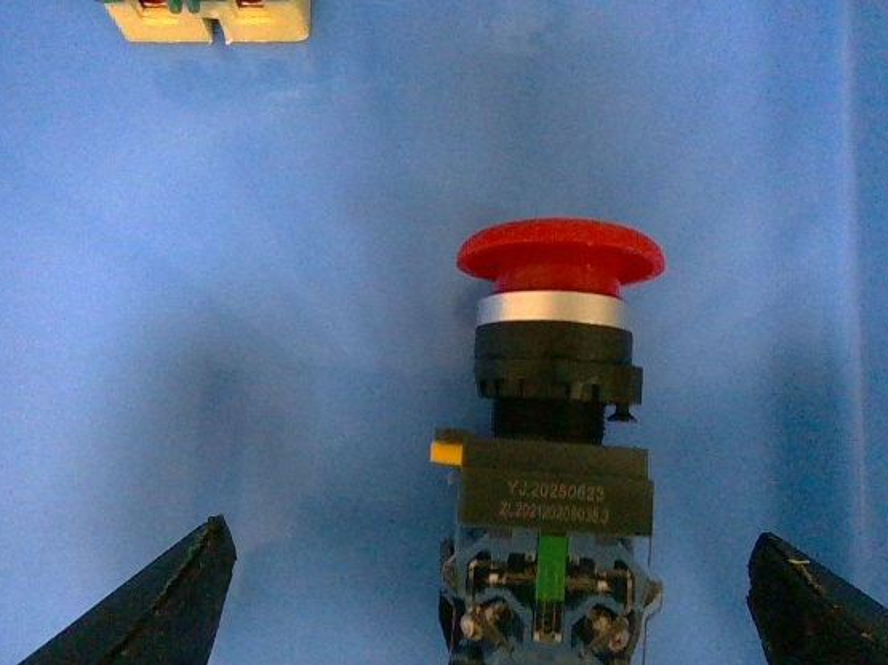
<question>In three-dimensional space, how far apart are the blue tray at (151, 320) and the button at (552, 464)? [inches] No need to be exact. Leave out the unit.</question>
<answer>4</answer>
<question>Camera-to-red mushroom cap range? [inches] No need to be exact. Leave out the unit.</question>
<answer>4</answer>
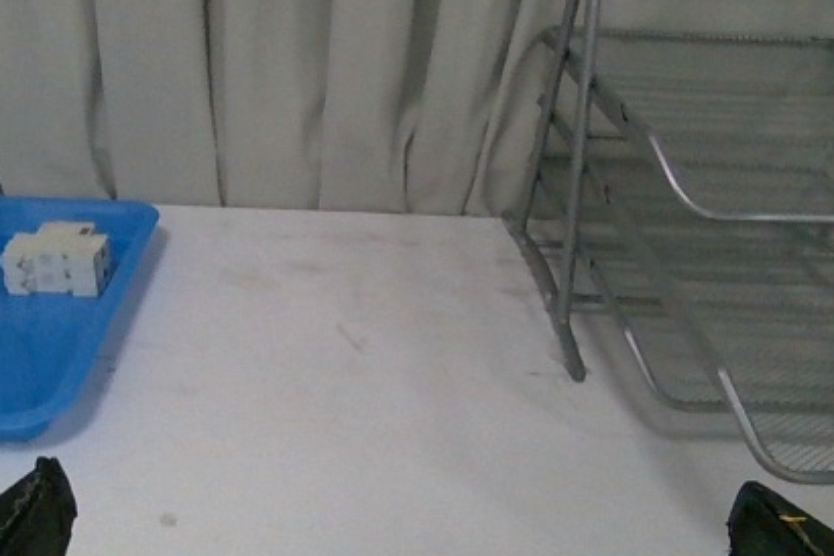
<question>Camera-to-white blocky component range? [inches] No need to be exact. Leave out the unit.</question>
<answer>26</answer>
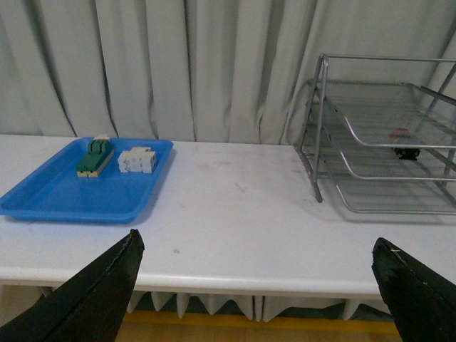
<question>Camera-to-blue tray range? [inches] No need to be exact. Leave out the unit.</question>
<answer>23</answer>
